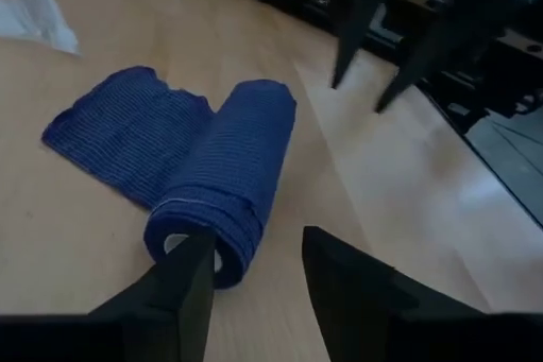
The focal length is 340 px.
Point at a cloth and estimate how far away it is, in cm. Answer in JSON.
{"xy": [190, 160], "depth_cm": 13.2}
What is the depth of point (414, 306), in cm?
5.8
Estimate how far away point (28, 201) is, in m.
0.12
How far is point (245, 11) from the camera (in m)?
0.38
